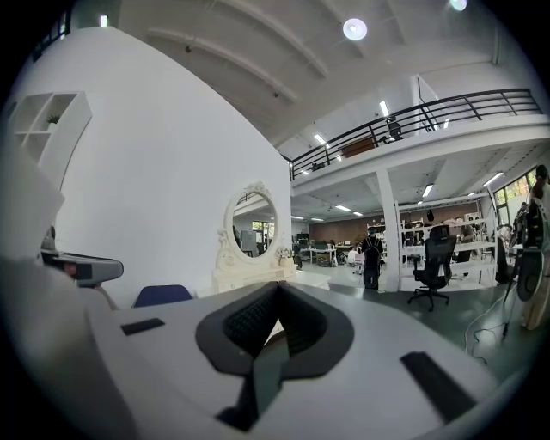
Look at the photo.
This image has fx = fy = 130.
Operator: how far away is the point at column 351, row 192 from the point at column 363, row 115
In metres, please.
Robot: 2.91 meters
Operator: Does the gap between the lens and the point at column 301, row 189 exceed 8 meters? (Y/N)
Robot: N
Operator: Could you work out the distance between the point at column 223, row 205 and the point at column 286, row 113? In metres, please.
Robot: 4.62 meters
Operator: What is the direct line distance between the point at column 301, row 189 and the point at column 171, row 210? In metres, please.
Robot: 3.42 meters
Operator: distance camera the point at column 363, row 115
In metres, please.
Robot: 3.30 meters
